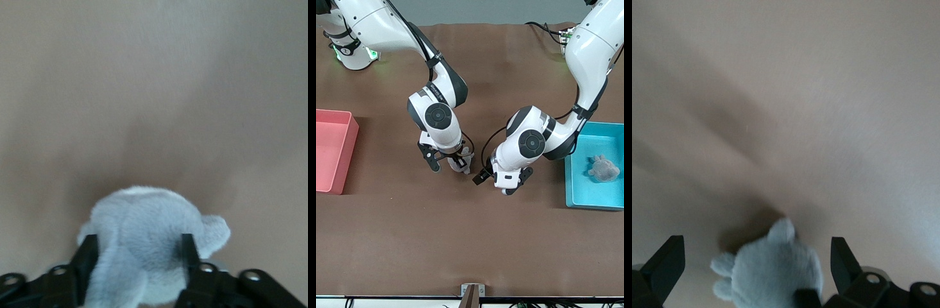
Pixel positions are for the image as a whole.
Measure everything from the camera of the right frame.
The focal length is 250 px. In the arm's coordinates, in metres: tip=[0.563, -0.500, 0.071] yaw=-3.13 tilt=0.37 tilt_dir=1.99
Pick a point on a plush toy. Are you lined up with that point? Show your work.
Plush toy: pixel (771, 269)
Going straight down, the gripper lands at: (750, 193)
Offset right in the picture ≈ 0.011 m
Offset up in the picture ≈ -0.040 m
Picture right, in the arm's axes = (cos(yaw), sin(yaw)) = (cos(-3.13), sin(-3.13)) = (-1.000, -0.012)
Picture up, in the arm's axes = (-sin(yaw), cos(yaw)) = (0.012, -1.000)
Move = offset right × picture right + offset up × picture up = 0.011 × (-1.000, -0.012) + (-0.040) × (0.012, -1.000) = (-0.011, 0.040) m
Target = tip + move = (0.563, -0.500) + (-0.011, 0.040) = (0.552, -0.460) m
Length of the move = √((-0.011)² + 0.040²) = 0.041 m
Lined up (within 0.02 m)? 0.041 ≥ 0.02, so no
